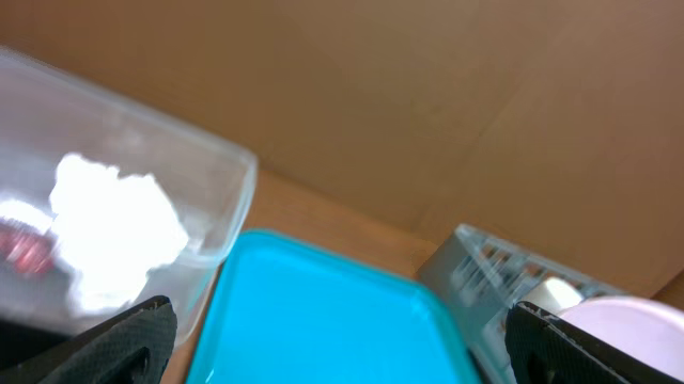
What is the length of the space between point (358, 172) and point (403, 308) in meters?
0.264

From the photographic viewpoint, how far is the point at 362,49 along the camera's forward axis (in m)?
0.539

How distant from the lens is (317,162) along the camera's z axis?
621 mm

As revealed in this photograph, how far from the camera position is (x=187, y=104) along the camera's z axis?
22.11 inches

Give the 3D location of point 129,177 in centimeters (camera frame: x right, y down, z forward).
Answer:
(-20.9, -1.6, 33.6)

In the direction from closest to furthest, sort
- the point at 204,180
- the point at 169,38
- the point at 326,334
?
the point at 326,334 < the point at 204,180 < the point at 169,38

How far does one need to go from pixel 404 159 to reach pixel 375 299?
27.7 cm

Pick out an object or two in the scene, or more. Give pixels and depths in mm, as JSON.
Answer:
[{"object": "brown cardboard wall", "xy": [373, 96], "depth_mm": 573}, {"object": "teal tray", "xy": [320, 309], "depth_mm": 384}]

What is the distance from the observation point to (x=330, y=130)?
596 mm

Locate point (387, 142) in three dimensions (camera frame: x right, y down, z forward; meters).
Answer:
(0.077, -0.090, 0.612)

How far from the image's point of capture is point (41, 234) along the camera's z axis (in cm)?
26.3

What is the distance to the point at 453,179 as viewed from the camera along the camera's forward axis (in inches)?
25.84

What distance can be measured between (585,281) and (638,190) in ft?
0.791

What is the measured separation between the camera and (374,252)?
55.8cm

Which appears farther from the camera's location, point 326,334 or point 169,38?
point 169,38

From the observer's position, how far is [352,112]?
58.3cm

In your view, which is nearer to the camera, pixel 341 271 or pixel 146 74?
pixel 341 271

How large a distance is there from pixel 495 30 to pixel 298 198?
0.412 m
